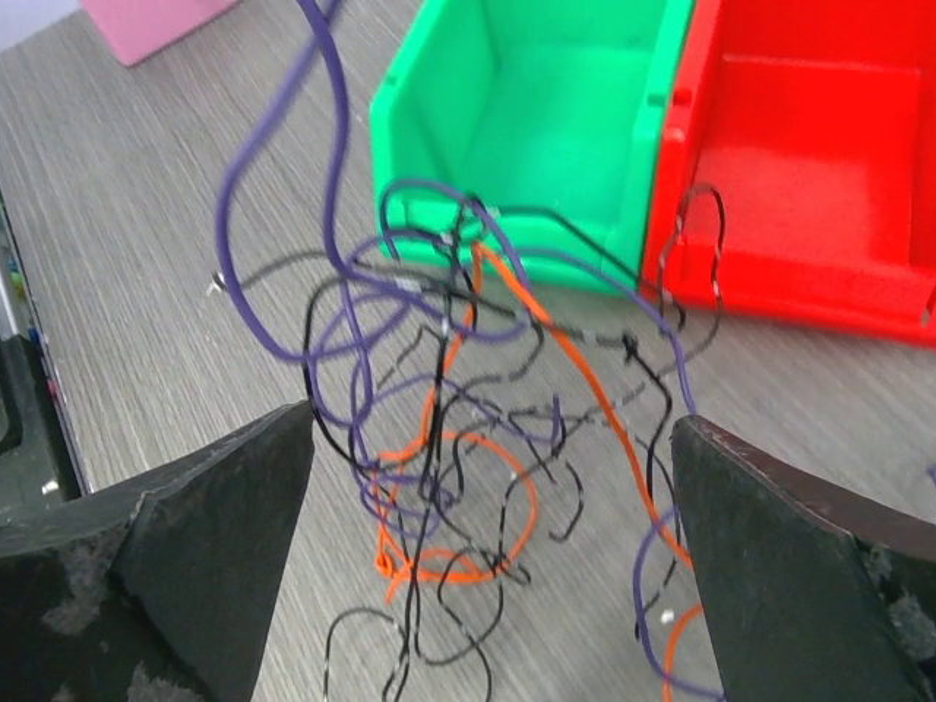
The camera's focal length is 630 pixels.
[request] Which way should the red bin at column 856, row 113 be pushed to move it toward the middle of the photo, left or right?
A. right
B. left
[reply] B
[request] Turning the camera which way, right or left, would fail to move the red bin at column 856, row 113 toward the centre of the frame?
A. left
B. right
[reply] A
